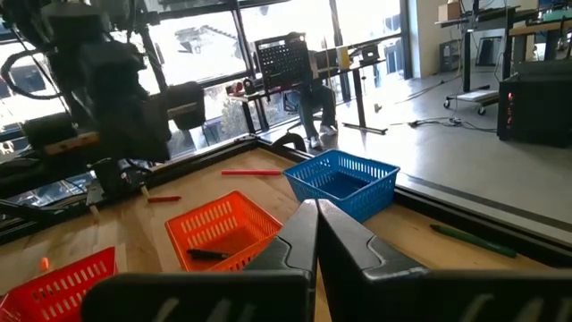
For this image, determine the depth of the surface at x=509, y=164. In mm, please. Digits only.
2030
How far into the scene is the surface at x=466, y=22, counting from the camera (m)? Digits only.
2.925
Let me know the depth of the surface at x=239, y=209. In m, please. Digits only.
0.441
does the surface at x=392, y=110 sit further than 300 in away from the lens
no
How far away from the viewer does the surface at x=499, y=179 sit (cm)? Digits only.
188.8
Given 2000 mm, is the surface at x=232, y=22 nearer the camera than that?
no
